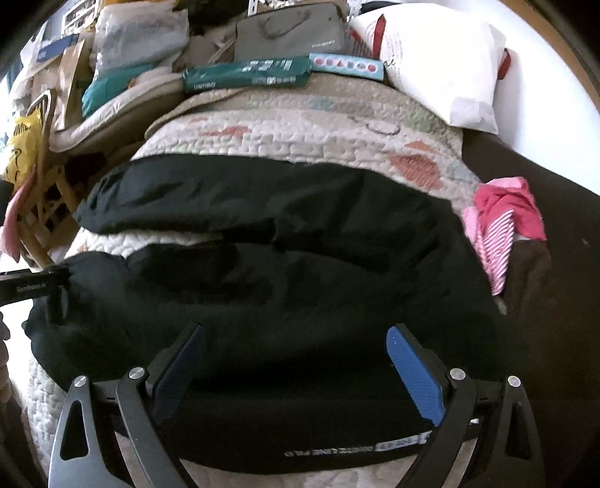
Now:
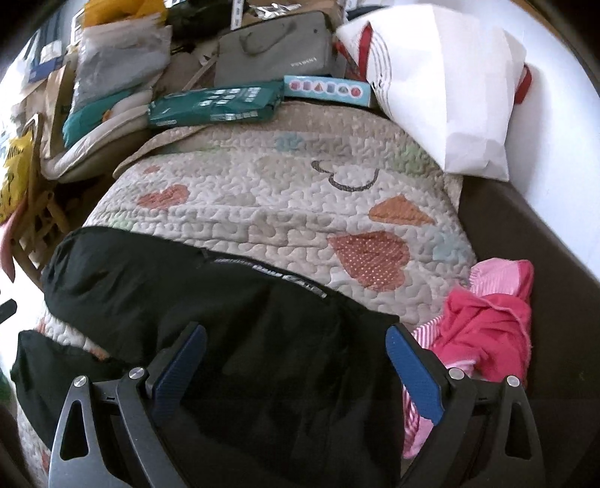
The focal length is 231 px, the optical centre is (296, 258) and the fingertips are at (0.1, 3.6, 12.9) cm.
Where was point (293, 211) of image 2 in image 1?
[355, 137]
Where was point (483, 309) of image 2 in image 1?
[503, 195]
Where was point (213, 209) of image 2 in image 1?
[288, 134]
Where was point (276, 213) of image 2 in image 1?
[344, 138]
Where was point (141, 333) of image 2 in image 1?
[245, 213]
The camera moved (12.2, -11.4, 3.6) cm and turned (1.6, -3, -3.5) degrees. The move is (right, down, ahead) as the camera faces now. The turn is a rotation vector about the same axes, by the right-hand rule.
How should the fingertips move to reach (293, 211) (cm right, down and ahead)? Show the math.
Same point in image 1: (355, 137)
Lens distortion: too large to triangulate
Estimated depth ≈ 27.6 cm
Right of the camera = (x - centre x) × depth / focal length = (293 - 296) × 27.6 / 231 = -0.4 cm
Down from the camera = (y - centre y) × depth / focal length = (211 - 258) × 27.6 / 231 = -5.6 cm
Offset = (right, down, depth) - fingertips = (-0.4, -5.6, 27.6) - (0.1, 3.6, 12.9) = (-0.5, -9.2, 14.7) cm
Between the fingers? no
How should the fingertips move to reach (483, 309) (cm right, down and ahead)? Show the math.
Same point in image 1: (503, 195)
Lens distortion: too large to triangulate
Estimated depth ≈ 16.7 cm
Right of the camera ≈ 18.4 cm
Down from the camera ≈ 5.0 cm
Offset = (right, down, depth) - fingertips = (18.4, 5.0, 16.7) - (0.1, 3.6, 12.9) = (18.3, 1.4, 3.8) cm
Between the fingers? no
